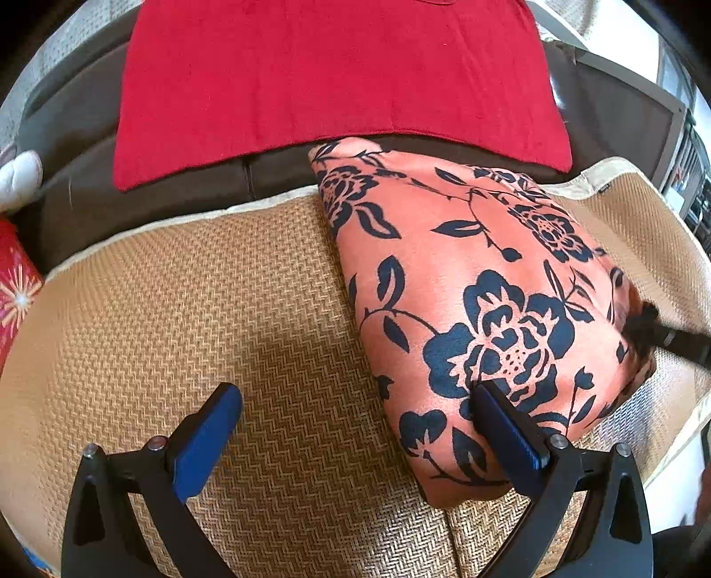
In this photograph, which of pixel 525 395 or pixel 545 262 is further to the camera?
pixel 545 262

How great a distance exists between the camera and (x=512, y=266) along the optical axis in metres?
0.139

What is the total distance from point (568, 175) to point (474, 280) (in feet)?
1.987

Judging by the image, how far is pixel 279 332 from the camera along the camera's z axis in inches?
7.46

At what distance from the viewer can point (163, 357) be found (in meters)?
0.174

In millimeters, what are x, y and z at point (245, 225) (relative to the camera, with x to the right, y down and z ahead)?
(-120, -87, 278)

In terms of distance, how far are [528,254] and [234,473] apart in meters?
0.223

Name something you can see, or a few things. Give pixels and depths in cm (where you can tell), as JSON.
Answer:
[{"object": "woven straw mat", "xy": [200, 311], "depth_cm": 20.3}, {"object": "dark brown sofa seat", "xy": [85, 209]}, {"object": "orange garment", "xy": [480, 294], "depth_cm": 12.9}]

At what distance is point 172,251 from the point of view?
0.822 ft

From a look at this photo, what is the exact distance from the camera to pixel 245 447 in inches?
5.36

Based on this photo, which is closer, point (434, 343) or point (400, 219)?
point (434, 343)

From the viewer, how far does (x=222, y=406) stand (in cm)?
9.0

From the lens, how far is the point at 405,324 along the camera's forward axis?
0.413 feet

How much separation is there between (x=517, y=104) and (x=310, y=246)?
50.3 centimetres

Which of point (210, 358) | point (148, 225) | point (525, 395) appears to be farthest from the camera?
point (148, 225)

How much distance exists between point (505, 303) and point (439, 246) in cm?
4.8

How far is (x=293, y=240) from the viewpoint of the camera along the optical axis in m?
0.255

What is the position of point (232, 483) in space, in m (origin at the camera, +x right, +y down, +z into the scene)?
(-0.071, 0.105, 0.121)
